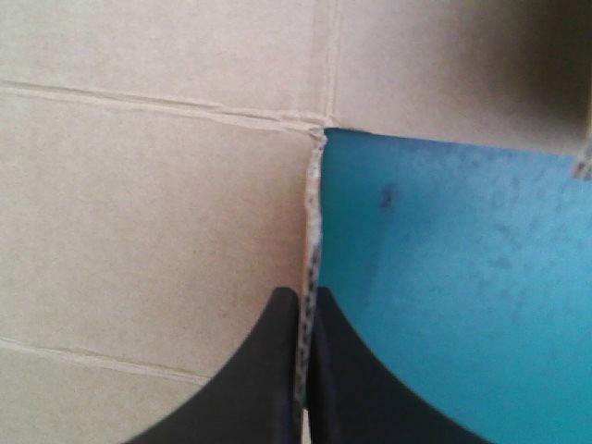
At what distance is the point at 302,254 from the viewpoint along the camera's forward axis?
0.552ft

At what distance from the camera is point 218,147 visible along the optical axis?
0.162 meters

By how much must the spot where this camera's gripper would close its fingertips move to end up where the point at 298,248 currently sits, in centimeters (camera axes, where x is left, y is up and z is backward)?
(0.0, 1.4, -4.6)

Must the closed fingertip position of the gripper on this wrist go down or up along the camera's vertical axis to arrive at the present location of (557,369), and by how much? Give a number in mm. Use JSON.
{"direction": "down", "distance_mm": 30}

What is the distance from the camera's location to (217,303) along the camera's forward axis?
0.579 feet

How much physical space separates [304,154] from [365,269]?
4.8cm

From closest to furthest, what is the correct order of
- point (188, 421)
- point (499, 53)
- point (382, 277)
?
point (188, 421) < point (499, 53) < point (382, 277)

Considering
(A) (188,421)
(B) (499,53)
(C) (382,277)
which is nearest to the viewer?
(A) (188,421)

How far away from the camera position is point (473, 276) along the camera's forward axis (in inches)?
6.46

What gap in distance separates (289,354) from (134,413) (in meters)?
0.136

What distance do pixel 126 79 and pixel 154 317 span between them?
9.1 cm

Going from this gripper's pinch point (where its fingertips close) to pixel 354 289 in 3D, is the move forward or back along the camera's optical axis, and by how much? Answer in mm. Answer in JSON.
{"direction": "forward", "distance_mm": 48}

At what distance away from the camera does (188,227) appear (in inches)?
6.70

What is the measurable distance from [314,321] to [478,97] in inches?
3.77

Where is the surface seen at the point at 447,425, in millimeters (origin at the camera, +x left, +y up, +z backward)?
(-21, -31, -63)

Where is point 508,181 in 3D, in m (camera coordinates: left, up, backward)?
(-0.072, 0.006, -0.155)

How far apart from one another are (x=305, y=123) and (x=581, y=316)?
0.119 meters

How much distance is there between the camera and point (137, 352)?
7.26 inches

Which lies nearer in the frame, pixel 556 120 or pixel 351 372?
pixel 351 372

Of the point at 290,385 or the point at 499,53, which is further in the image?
the point at 499,53

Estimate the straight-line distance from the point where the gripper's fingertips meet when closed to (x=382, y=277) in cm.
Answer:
5.5

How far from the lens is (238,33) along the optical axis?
151mm

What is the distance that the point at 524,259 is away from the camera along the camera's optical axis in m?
0.161

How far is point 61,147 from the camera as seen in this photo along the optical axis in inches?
6.58

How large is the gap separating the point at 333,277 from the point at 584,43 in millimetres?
111

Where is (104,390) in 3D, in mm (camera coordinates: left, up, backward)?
(78, -78, -190)
